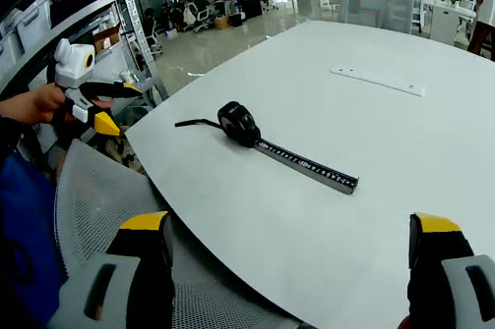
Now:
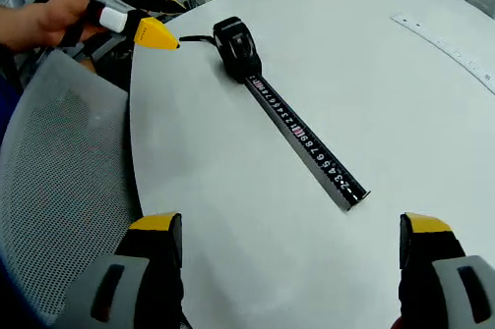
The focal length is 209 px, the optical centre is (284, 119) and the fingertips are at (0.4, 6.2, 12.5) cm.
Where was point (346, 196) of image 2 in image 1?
[347, 184]
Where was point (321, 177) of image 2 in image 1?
[328, 182]
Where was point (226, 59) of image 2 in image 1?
[235, 133]
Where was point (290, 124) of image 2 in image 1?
[297, 161]
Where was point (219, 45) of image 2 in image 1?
[228, 124]
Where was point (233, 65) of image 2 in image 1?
[242, 136]
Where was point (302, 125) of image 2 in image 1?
[304, 159]
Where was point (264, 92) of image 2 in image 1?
[270, 149]
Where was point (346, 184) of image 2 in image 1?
[344, 179]
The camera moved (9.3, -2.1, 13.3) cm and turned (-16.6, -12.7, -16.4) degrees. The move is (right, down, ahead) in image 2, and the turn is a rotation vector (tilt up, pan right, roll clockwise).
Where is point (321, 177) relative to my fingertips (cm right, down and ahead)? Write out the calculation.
In image 1: (328, 182)
Lens distortion: small
Without the rotation = (328, 182) rotated by (16.6, 12.7, 16.4) degrees = (364, 139)
Disparity in x = 364 - 321 = 43 px
Pixels from centre = 364 - 284 = 80 px
Depth = (focal length * move right - pixels from centre * move ahead) / disparity = (209 * 9.3 - 80 * 13.3) / 43 = (1943.7 - 1064) / 43 = 879.7 / 43 = 20.5 cm
Right of the camera ≈ 3.7 cm
Down from the camera ≈ 5.9 cm
Offset = (right, down, depth) - fingertips = (3.7, 5.9, 20.5) - (0.4, 6.2, 12.5) = (3.3, -0.3, 8.0) cm
Between the fingers? no
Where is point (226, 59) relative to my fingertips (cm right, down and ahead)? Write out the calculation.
In image 1: (235, 133)
Lens distortion: small
Without the rotation = (235, 133) rotated by (16.6, 12.7, 16.4) degrees = (288, 65)
Disparity in x = 288 - 226 = 62 px
Pixels from centre = 288 - 284 = 4 px
Depth = (focal length * move right - pixels from centre * move ahead) / disparity = (209 * 9.3 - 4 * 13.3) / 62 = (1943.7 - 53.2) / 62 = 1890.5 / 62 = 30.5 cm
Right of the camera ≈ -8.9 cm
Down from the camera ≈ -9.3 cm
Offset = (right, down, depth) - fingertips = (-8.9, -9.3, 30.5) - (0.4, 6.2, 12.5) = (-9.3, -15.5, 18.0) cm
Between the fingers? no
